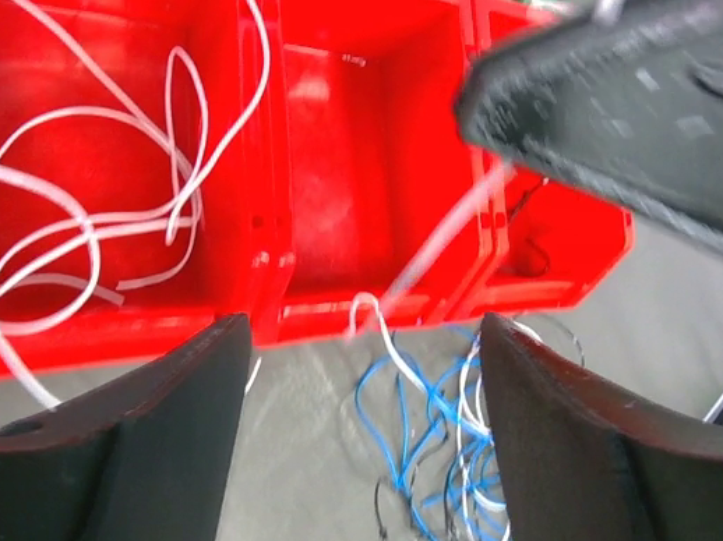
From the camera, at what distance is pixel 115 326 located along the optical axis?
0.732 ft

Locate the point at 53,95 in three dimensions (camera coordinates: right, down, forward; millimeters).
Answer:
(-145, -82, 251)

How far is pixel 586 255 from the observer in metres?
0.364

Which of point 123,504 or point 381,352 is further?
point 381,352

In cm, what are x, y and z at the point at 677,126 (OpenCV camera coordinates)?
(5.1, -2.3, 8.7)

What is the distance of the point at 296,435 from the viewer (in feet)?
1.012

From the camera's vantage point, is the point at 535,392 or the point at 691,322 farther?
the point at 691,322

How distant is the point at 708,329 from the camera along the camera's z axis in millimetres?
526

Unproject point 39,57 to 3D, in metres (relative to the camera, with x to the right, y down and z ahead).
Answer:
(-0.150, -0.099, 0.249)

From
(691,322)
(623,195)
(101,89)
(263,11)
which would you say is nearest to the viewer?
(623,195)

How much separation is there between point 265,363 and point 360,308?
64mm

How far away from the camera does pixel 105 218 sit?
0.849 feet

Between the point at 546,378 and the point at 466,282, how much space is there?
201 mm

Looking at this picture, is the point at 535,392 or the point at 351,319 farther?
the point at 351,319

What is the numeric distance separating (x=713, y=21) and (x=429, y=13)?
0.231 meters

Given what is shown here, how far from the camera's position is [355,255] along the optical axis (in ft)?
1.082

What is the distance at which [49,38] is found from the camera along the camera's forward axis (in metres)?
0.251

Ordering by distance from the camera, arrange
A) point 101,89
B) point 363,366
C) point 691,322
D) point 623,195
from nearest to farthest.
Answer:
point 623,195 → point 101,89 → point 363,366 → point 691,322

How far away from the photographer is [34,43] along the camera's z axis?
248mm

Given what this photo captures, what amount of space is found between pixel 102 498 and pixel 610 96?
0.093 m

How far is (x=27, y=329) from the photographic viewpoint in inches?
8.16

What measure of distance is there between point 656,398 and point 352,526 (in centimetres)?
31.0

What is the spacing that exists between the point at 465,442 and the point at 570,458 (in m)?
0.302
